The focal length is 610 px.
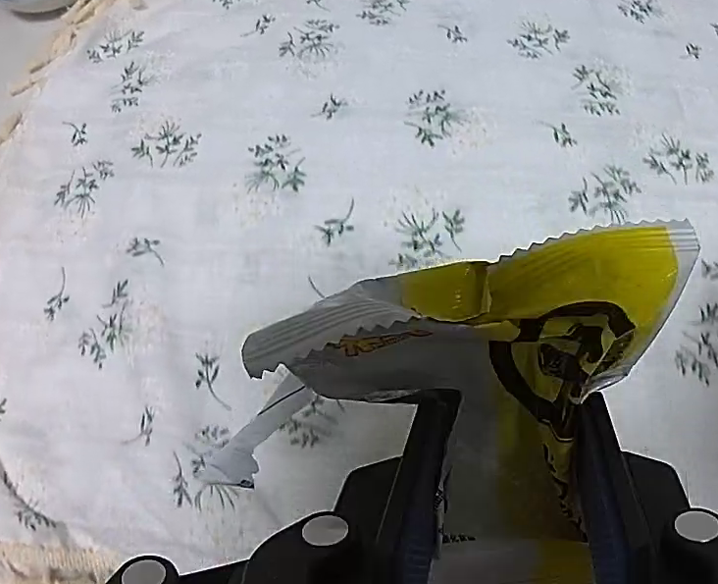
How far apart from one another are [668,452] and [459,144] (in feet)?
0.673

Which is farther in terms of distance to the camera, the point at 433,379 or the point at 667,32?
the point at 667,32

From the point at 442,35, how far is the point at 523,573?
0.363 metres

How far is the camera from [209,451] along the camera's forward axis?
269 mm

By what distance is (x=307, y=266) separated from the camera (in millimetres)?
312

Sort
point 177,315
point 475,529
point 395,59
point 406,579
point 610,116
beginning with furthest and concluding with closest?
1. point 395,59
2. point 610,116
3. point 177,315
4. point 475,529
5. point 406,579

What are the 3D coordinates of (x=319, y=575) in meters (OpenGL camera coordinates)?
(-0.007, -0.036, -0.072)

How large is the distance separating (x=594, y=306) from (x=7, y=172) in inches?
15.51

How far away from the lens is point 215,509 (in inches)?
10.10

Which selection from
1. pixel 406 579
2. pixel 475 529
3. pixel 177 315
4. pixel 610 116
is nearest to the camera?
pixel 406 579

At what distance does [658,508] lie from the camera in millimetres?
75

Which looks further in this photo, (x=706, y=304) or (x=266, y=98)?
(x=266, y=98)

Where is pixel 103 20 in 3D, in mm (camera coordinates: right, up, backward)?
(-212, 204, -411)

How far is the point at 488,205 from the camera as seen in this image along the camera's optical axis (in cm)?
31.9

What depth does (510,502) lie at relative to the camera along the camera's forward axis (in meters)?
0.105

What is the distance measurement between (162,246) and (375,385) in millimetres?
240

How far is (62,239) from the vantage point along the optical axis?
0.335 meters

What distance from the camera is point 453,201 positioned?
0.322 metres

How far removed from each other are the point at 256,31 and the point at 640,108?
0.271 m

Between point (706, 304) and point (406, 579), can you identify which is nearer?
point (406, 579)

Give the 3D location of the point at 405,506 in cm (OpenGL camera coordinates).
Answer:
(0.6, -3.1, -8.4)

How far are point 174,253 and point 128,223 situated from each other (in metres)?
0.040

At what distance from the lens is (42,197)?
35.1cm
